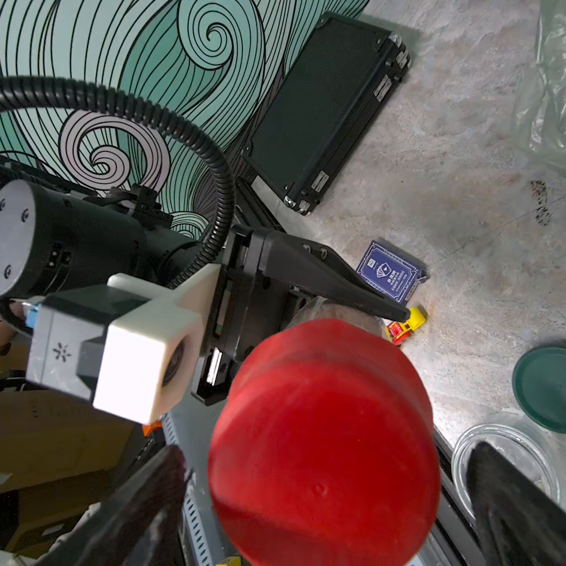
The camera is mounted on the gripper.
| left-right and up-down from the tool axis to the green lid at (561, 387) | 244mm to the right; 149mm down |
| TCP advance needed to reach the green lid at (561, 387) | 184mm |
